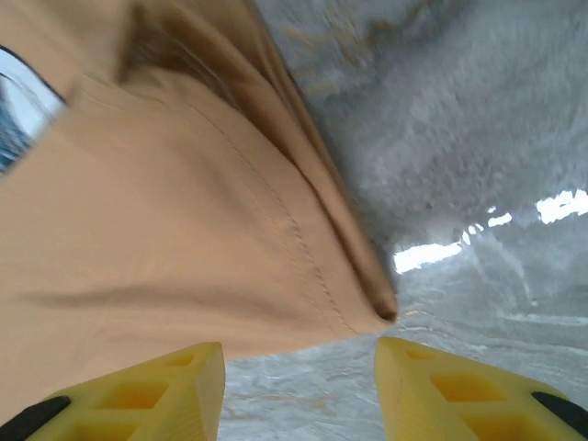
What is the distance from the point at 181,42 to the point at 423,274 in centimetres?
10.2

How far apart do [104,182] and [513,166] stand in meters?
0.132

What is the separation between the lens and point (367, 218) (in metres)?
0.113

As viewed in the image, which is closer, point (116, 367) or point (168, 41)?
point (168, 41)

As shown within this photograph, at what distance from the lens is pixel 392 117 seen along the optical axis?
3.81 inches

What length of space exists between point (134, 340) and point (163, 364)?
0.347 ft

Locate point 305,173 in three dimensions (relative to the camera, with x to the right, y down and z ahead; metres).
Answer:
(0.003, -0.014, 0.108)

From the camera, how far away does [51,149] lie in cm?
13.0

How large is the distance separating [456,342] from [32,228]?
0.175 m

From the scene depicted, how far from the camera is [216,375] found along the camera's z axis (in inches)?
3.42

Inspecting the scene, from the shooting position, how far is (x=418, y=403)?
0.064m

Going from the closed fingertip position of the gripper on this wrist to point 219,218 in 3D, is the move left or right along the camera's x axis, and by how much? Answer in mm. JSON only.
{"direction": "left", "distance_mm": 27}

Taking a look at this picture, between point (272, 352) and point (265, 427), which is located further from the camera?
point (265, 427)

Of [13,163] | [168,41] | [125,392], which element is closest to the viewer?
[125,392]

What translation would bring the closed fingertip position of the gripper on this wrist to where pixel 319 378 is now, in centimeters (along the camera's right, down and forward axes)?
(0.9, 3.2, 6.0)

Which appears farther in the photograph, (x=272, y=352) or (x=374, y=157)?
(x=272, y=352)

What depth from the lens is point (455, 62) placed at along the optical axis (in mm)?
87

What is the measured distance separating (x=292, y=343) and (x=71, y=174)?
0.105 meters

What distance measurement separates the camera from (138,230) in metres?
0.136

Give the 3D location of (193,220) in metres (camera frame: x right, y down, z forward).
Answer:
(-0.036, 0.000, 0.126)

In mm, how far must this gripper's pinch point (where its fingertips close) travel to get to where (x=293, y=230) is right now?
40

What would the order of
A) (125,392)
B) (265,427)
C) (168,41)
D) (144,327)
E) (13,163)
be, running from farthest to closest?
(265,427) > (144,327) > (13,163) > (168,41) > (125,392)

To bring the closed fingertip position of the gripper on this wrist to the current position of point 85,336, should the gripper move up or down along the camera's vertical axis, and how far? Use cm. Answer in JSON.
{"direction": "down", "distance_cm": 2.2}

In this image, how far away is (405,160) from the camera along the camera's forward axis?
0.332 feet

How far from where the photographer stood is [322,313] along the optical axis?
0.419 ft

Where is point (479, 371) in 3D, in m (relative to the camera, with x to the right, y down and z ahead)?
(0.037, 0.030, 0.071)
